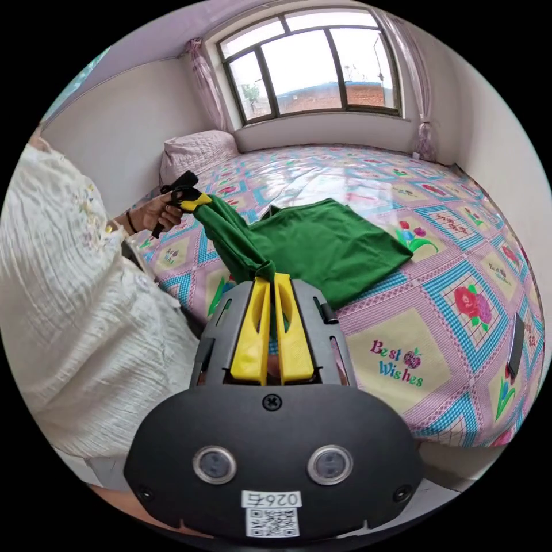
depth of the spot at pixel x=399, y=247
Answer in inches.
Estimated at 15.1 in.
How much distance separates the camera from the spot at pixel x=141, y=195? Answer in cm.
Around 169.5 cm.
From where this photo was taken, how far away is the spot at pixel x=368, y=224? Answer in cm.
About 46.9 cm.
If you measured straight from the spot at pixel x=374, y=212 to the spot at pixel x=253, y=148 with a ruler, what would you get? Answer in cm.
It's about 236.1 cm.
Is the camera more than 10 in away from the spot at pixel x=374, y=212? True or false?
True.
